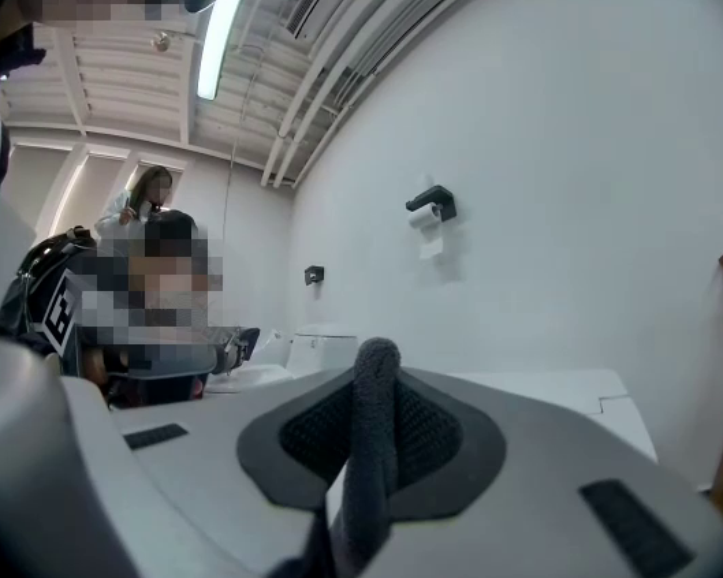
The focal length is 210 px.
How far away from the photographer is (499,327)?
0.548m

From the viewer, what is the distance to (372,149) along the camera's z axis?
1184mm

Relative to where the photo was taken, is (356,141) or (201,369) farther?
(356,141)

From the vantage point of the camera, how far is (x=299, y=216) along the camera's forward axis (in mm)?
2332

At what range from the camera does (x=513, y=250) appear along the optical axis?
0.521 m

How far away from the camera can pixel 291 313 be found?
219.6cm

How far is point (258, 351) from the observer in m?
1.504

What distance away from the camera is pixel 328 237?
1.600 m

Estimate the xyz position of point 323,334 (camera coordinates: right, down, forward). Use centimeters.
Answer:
(-15.3, 18.2, 82.6)

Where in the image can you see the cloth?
[375,459]

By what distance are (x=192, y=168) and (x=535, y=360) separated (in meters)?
3.550

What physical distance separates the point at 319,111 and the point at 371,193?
144.4 cm

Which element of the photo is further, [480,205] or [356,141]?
[356,141]

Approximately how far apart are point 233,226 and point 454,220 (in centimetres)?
253.4

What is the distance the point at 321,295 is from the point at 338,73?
1783 millimetres

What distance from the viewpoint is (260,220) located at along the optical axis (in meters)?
2.457

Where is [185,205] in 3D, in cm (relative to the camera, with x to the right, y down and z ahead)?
(-213.5, -93.0, 194.6)

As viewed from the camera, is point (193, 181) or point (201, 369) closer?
point (201, 369)
